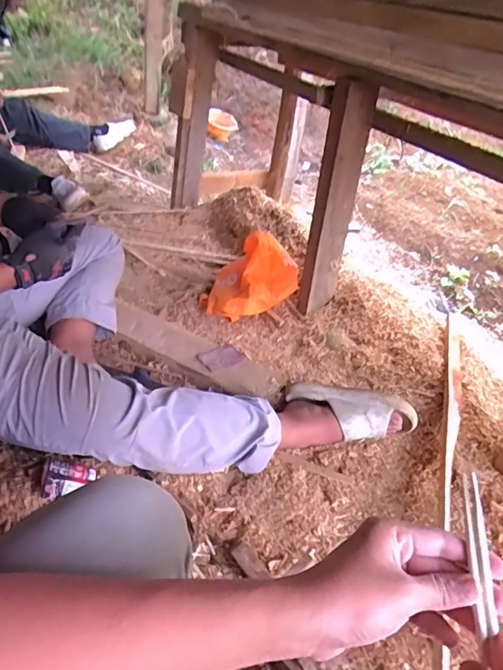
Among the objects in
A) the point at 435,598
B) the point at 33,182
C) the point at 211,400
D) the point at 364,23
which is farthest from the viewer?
the point at 33,182

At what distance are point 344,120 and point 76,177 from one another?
4.935 feet

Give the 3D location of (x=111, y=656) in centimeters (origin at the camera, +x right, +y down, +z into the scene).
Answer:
(-8.5, 19.6, 29.0)

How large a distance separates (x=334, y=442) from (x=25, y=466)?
0.614m

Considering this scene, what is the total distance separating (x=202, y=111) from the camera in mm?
1700

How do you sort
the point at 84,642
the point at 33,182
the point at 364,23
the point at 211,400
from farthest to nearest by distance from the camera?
the point at 33,182
the point at 364,23
the point at 211,400
the point at 84,642

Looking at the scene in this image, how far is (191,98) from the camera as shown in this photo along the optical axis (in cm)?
162.5

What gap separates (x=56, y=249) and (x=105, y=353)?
40.3 centimetres

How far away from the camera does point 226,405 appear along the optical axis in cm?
96.5

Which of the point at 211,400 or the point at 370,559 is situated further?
the point at 211,400

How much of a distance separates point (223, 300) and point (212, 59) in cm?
83.8

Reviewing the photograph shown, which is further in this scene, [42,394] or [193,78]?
[193,78]

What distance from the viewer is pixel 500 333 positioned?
2581 mm

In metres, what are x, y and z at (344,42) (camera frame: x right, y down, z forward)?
(0.248, -0.778, 1.269)

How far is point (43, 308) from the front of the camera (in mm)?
1143

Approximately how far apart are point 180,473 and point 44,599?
2.041 feet

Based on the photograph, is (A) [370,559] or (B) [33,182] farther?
(B) [33,182]

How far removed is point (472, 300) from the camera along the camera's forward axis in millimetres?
2688

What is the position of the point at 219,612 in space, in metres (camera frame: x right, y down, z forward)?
(-0.020, 0.178, 0.306)

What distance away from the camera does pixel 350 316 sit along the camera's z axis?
1408 millimetres

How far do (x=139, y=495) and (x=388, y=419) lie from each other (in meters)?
0.699

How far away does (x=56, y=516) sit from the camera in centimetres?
39.2

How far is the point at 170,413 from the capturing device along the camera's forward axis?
880mm
